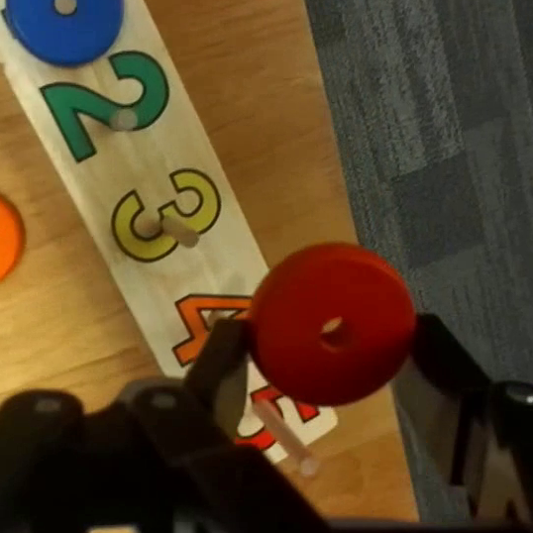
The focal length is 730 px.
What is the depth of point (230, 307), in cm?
27.6
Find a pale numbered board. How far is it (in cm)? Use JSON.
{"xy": [142, 174], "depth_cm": 25.9}
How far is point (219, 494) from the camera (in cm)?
9.4
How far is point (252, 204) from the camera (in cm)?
28.3
